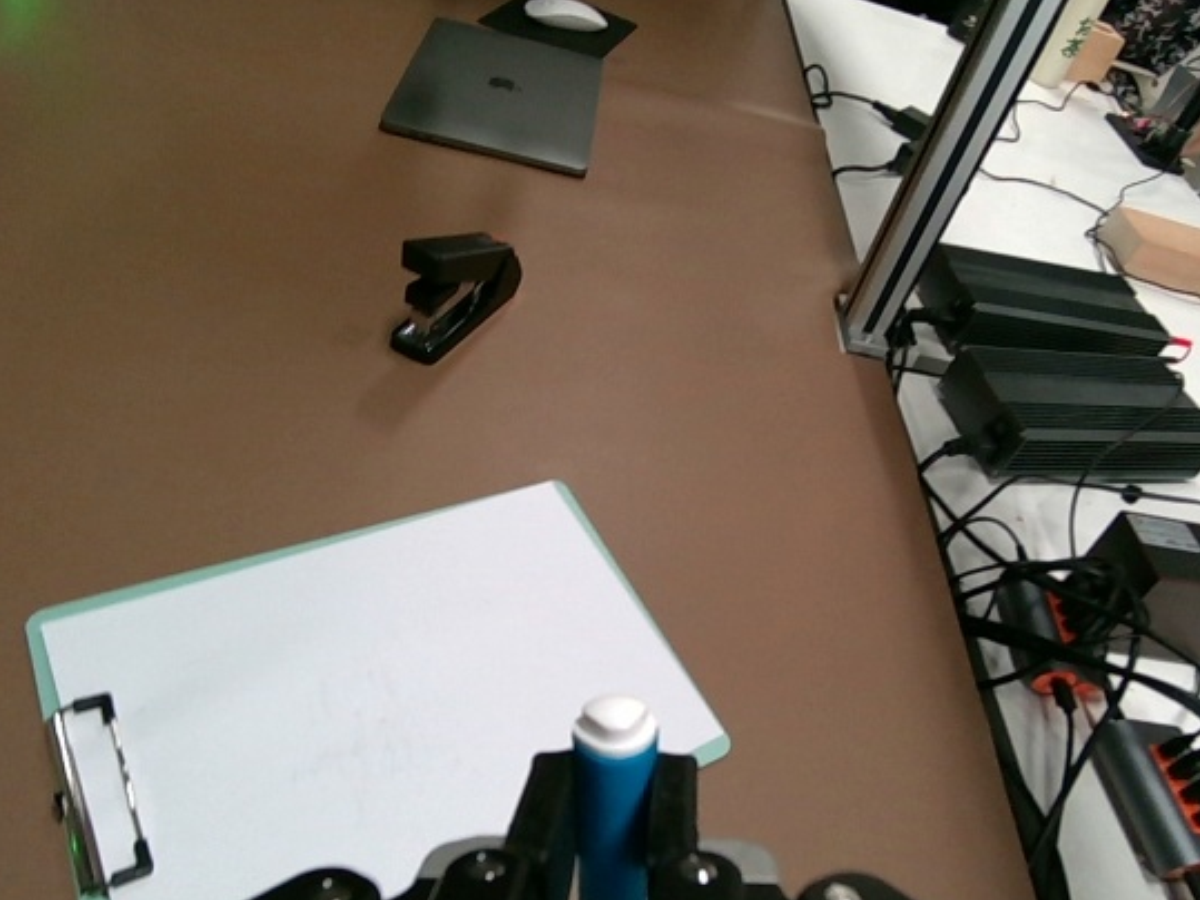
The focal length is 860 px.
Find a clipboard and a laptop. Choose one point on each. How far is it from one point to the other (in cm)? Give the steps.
Clipboard: at (341, 700), depth: about 44.8 cm
Laptop: at (484, 92), depth: about 94.9 cm
Offset across the image: about 55.7 cm
Depth offset = 94.9 - 44.8 = 50.1 cm
Total distance = sqrt(offset across the image^2 + depth offset^2) = sqrt(55.7^2 + 50.1^2) = 74.9 cm
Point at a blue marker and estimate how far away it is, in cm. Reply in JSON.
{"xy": [613, 734], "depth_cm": 14.2}
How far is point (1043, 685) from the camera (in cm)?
58.4
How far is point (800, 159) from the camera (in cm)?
108.1
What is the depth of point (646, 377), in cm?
70.1
